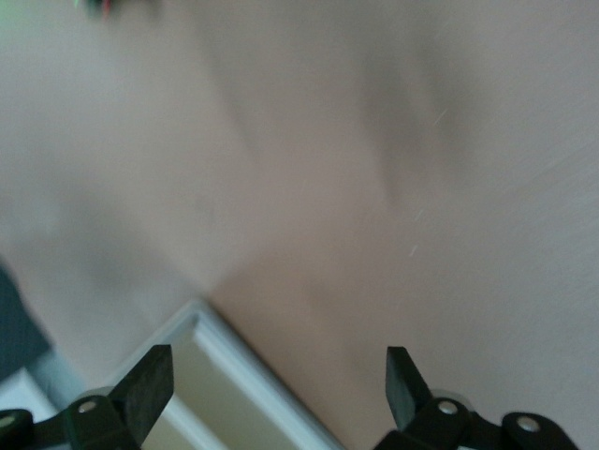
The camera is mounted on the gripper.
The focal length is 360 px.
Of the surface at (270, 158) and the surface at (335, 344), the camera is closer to the surface at (270, 158).
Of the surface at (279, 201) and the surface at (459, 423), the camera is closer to the surface at (459, 423).
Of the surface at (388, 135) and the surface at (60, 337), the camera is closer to the surface at (388, 135).
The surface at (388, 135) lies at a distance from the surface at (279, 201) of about 9.6cm.
